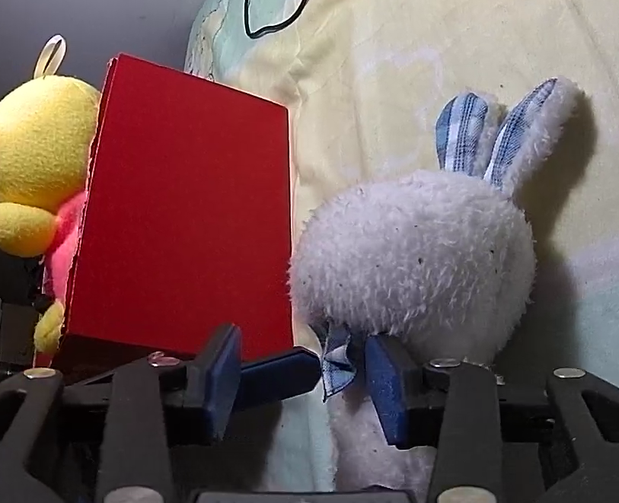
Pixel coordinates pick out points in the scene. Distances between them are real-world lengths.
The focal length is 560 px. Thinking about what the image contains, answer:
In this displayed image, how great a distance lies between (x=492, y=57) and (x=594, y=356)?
13.1 centimetres

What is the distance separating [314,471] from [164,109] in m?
0.237

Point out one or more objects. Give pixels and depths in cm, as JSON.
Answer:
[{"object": "red cardboard box", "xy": [192, 229], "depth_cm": 33.0}, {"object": "yellow plush bear", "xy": [30, 169], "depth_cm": 29.8}]

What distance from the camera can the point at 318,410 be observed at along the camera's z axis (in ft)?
0.945

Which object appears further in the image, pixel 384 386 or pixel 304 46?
pixel 304 46

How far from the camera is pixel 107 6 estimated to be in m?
0.772

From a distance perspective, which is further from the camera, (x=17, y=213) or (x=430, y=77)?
(x=17, y=213)

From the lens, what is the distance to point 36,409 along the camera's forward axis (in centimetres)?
7.7

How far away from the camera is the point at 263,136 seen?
38.7 centimetres

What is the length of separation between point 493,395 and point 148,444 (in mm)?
53

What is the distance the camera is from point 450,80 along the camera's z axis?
245 mm

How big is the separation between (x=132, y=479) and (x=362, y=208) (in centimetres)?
10.2

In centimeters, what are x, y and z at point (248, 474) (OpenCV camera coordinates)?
(-3.9, 14.4, 34.5)

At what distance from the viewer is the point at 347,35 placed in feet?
1.128

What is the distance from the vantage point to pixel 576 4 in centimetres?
18.2

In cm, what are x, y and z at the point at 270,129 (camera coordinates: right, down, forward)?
(-2.7, -8.5, 39.3)

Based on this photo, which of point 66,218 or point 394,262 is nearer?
point 394,262

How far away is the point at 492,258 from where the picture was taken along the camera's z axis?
13.9cm
